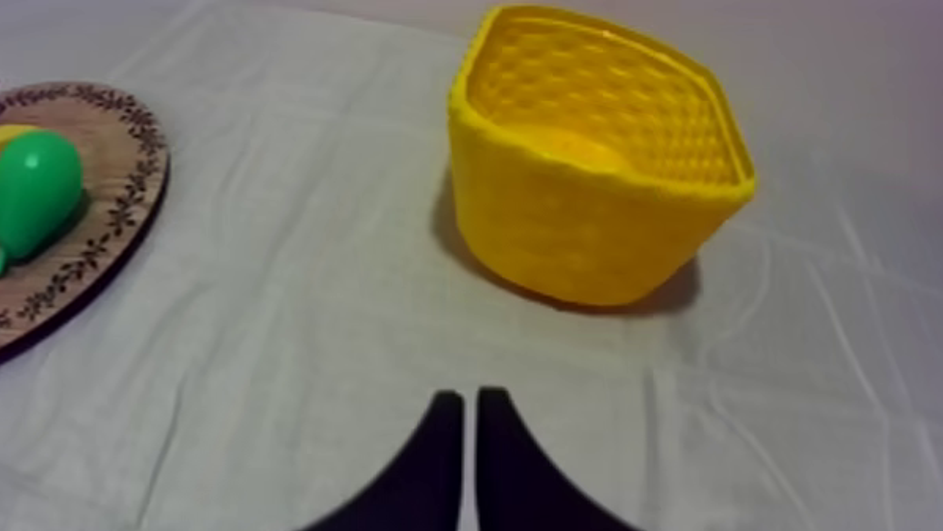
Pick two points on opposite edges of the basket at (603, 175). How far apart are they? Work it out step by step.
Actual span ≈ 15.6 cm
Edge pixels: (449, 107), (725, 218)
Span in pixels = √((725 − 449)² + (218 − 107)²) = 297 px
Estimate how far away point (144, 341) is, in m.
0.288
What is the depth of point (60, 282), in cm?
28.7
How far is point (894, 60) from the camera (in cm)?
56.5
